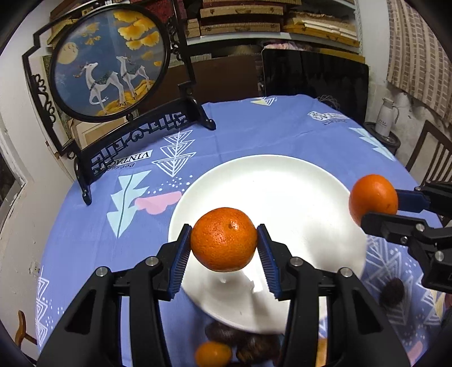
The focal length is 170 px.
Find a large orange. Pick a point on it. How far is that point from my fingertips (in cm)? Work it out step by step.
Where the fingertips would meet: at (223, 230), depth ≈ 13.1 cm
Large orange: at (223, 240), depth ≈ 9.8 cm
Forward = object depth − fingertip depth = 9.8 − 13.1 = -3.3 cm
Right of the fingertips ≈ 0.0 cm
Down from the fingertips ≈ -0.3 cm
Straight-line distance = √(forward² + right² + down²) = √((-3.3)² + 0.0² + (-0.3)²) = 3.3 cm
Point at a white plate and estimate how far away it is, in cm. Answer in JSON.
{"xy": [300, 201], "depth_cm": 24.2}
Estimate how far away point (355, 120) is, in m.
1.098
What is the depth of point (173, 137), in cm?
45.6
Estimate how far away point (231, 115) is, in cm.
49.4
